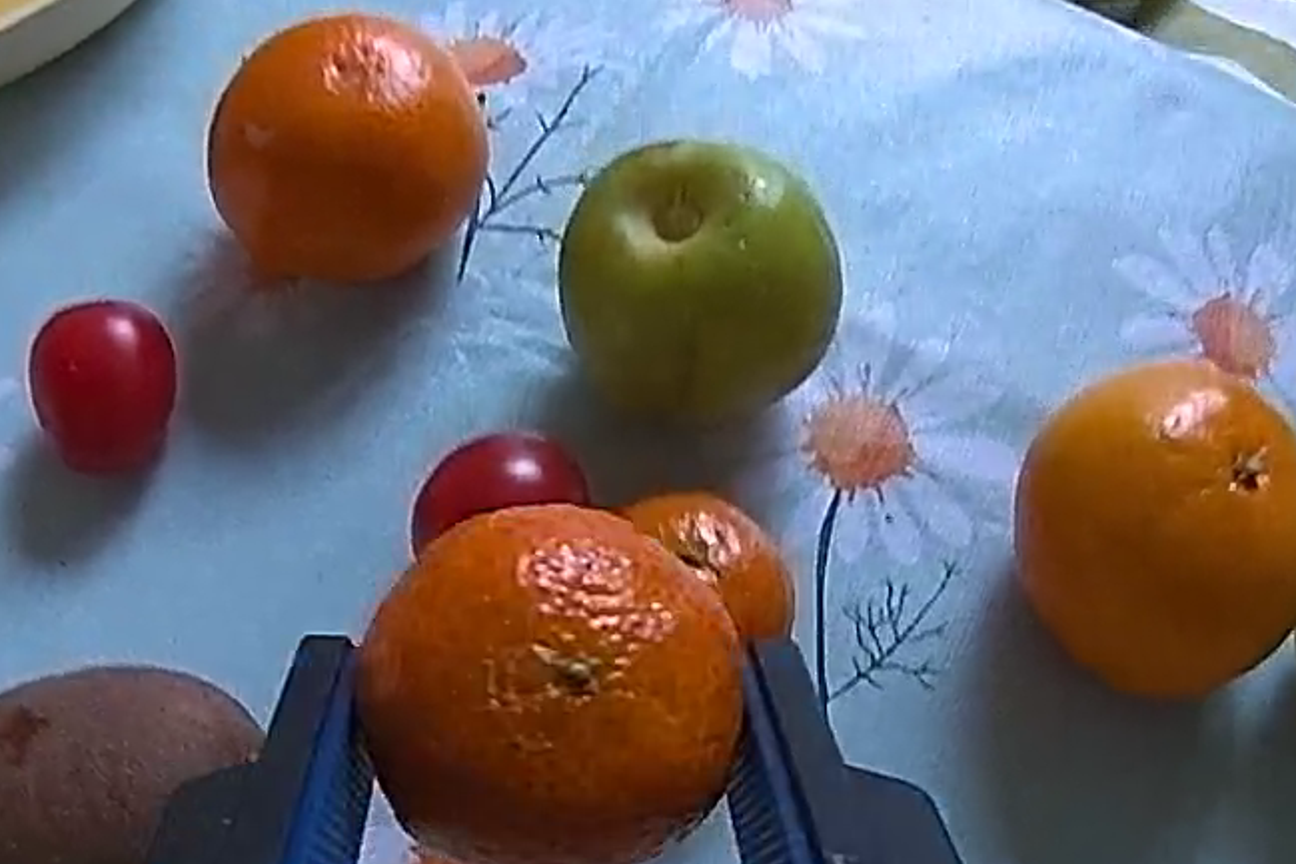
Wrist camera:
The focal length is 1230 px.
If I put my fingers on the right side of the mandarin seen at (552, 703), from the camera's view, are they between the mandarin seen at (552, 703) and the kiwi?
no
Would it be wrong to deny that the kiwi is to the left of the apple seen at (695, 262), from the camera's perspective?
yes
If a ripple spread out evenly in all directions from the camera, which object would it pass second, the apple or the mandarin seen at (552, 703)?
the apple
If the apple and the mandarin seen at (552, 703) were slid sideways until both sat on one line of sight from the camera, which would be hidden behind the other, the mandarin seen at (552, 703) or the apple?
the apple
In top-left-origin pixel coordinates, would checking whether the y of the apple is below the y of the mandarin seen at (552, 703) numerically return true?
yes
